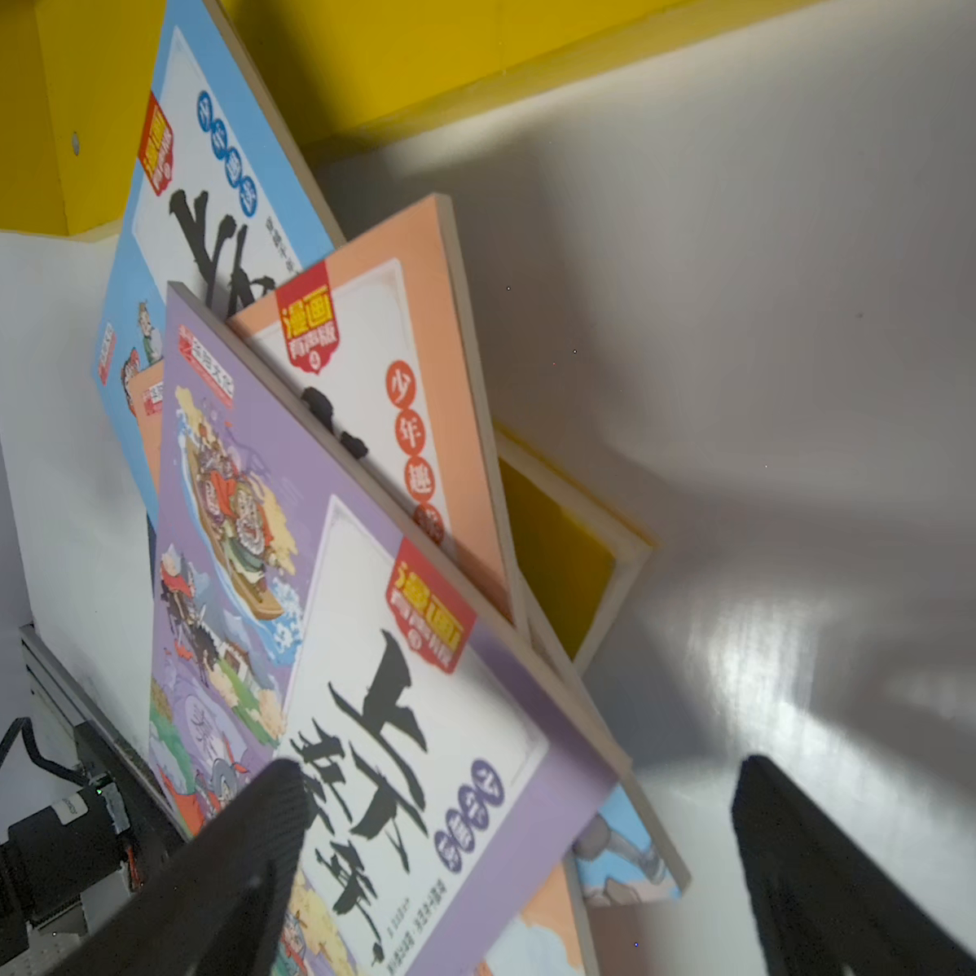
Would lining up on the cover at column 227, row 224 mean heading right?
No.

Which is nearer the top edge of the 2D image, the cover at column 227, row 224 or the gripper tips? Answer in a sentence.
The cover at column 227, row 224 is closer to the top edge than the gripper tips.

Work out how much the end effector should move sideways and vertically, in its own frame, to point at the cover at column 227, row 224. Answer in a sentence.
The alignment correction needed for the cover at column 227, row 224 in the gripper frame is 8.0 cm to the left and 7.9 cm up.

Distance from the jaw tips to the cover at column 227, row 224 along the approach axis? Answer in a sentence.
Along where the gripper points, the separation between its tips and the cover at column 227, row 224 is 10.3 cm.

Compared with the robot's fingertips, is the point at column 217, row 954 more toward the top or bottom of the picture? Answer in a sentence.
The point at column 217, row 954 is nearer the bottom of the picture than the robot's fingertips.

